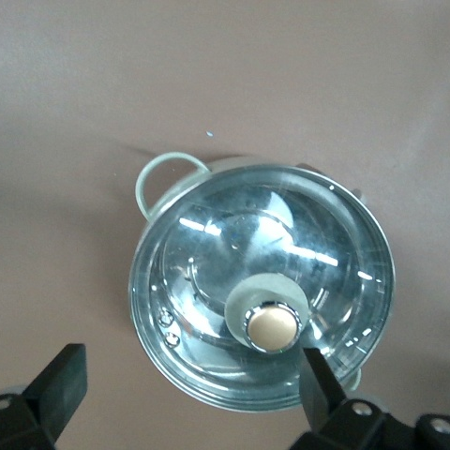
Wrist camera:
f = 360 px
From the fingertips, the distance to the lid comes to ten inches.
